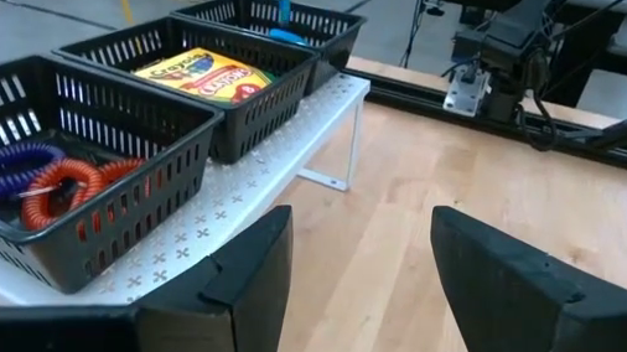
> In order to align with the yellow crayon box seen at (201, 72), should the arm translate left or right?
Left.
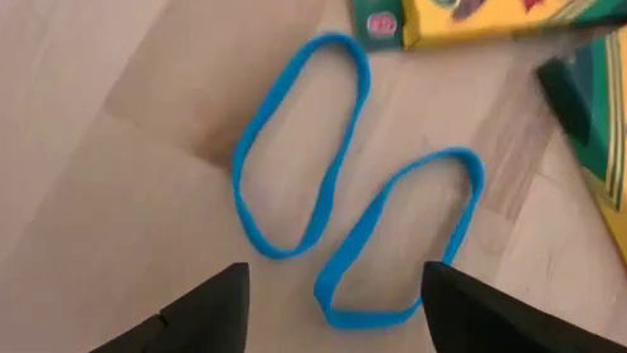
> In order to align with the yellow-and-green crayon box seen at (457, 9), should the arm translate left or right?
Right.
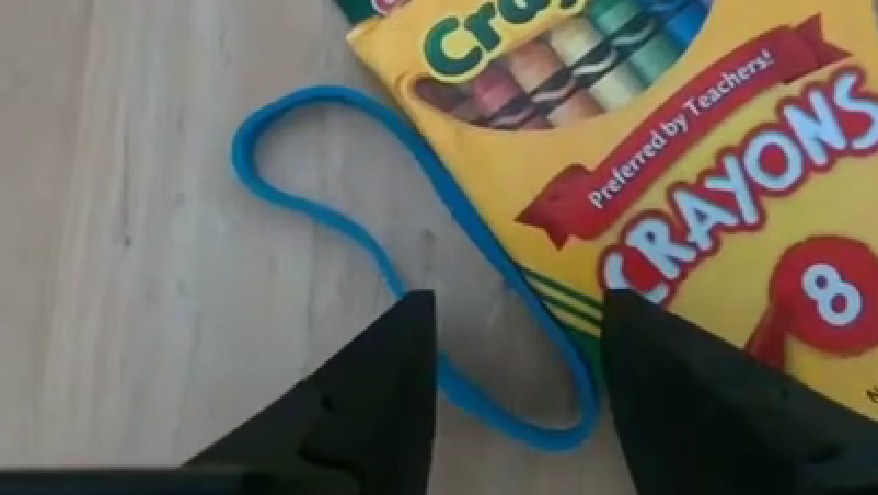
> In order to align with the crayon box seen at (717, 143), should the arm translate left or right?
Right.
